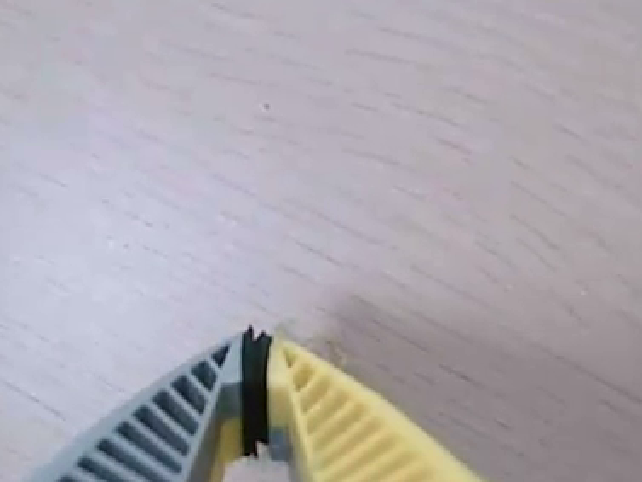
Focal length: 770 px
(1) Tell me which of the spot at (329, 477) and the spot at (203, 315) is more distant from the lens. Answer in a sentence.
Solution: It would be the spot at (203, 315).
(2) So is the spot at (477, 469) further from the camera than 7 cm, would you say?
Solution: Yes.
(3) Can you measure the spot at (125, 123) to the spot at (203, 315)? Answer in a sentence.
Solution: The distance is about 4 cm.
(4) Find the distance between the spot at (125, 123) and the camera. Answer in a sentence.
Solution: The depth is 14 cm.
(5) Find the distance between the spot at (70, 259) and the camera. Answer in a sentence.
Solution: The spot at (70, 259) sits about 14 cm away.
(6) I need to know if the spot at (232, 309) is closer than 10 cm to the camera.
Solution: No.
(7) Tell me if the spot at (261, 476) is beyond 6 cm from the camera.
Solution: Yes.
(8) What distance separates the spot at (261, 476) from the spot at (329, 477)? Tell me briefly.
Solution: 5 cm
